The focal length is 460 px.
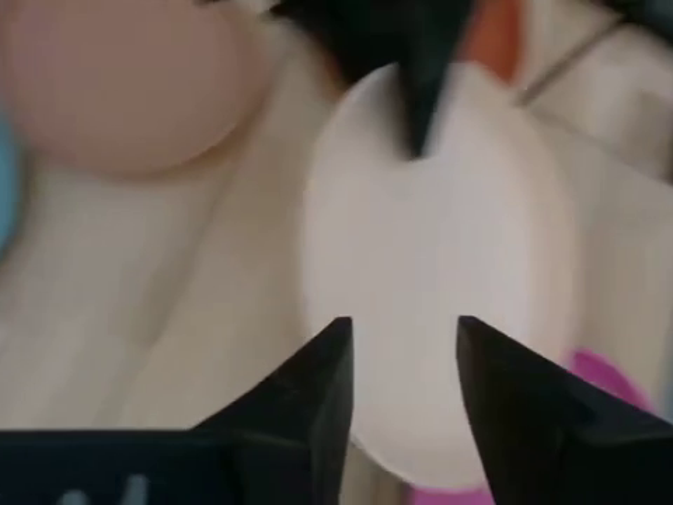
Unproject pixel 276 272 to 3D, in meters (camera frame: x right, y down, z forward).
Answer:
(-0.046, 0.016, 0.359)

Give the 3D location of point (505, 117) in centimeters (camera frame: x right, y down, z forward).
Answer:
(9.6, -7.6, 24.9)

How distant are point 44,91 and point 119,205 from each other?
10.2cm

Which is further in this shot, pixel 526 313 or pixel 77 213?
pixel 77 213

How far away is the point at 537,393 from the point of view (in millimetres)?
65

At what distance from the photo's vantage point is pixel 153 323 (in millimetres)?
339

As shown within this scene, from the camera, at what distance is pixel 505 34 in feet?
1.33

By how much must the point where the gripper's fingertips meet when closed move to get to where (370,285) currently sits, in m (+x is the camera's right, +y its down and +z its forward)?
(-0.003, -0.005, 0.090)

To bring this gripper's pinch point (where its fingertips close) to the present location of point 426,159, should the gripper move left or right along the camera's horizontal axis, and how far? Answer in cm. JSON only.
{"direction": "right", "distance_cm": 2.5}

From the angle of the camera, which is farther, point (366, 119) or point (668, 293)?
point (668, 293)

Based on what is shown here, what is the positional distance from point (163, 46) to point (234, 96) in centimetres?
6.7

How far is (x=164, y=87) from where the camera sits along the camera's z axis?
0.37 m

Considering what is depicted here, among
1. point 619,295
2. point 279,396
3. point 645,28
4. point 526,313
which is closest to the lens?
point 279,396

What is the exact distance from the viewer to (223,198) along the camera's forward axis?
1.186ft

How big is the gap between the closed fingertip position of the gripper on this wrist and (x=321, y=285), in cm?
8.4

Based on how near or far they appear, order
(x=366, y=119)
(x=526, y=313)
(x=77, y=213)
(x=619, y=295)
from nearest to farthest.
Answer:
(x=366, y=119) < (x=526, y=313) < (x=77, y=213) < (x=619, y=295)

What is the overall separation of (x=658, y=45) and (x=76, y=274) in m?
0.60

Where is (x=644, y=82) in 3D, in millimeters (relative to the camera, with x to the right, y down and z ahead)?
(323, -179, 451)

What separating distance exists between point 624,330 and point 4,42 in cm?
55.3

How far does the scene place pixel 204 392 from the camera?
33.7 cm

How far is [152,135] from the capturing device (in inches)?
14.17

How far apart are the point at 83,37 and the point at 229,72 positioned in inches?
4.35

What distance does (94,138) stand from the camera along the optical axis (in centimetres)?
35.2

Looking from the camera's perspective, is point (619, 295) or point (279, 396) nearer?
point (279, 396)

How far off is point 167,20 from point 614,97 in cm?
42.7

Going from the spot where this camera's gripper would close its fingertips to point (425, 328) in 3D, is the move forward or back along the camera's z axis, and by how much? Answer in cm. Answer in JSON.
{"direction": "forward", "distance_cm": 10.3}

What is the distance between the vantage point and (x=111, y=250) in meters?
0.34
